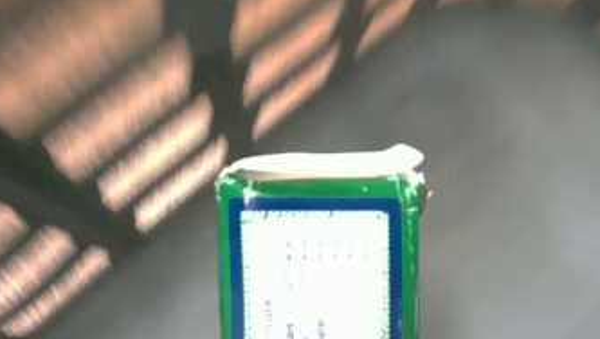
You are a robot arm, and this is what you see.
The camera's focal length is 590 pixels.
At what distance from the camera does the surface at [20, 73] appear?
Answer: 6.9 cm
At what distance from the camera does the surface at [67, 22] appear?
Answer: 6.8 cm
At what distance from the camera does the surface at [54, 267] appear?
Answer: 11.9 cm
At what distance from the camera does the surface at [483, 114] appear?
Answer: 17.4 cm
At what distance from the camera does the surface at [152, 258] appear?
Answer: 15.1 cm
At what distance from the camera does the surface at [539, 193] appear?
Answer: 17.0 cm
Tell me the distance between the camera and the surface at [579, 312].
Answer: 16.2 cm
